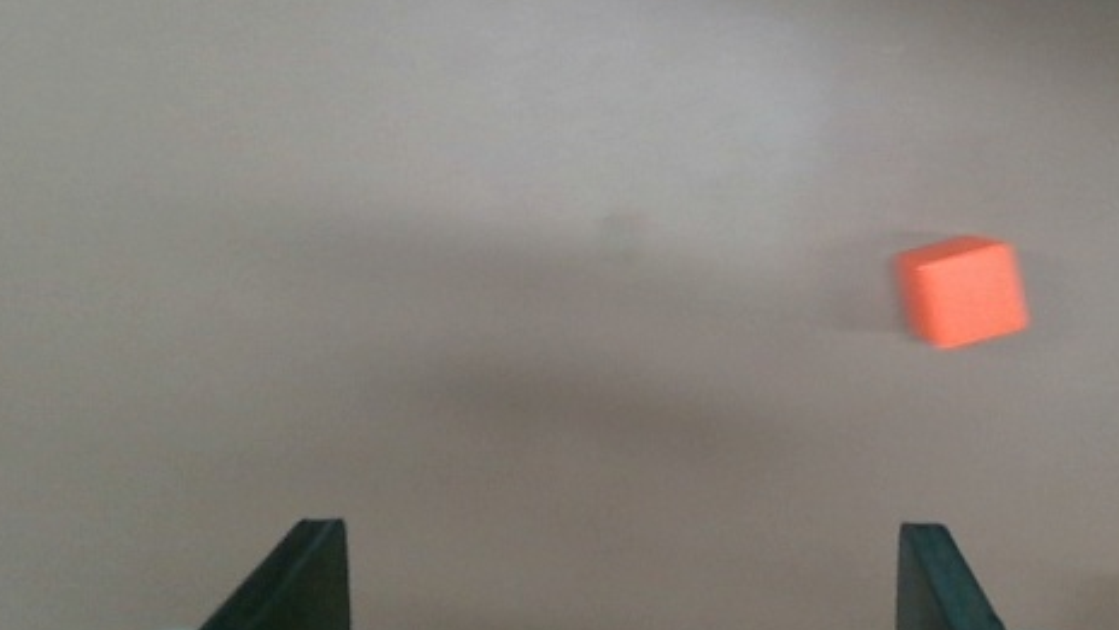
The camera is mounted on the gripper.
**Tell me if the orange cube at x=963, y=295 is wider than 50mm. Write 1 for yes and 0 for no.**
1

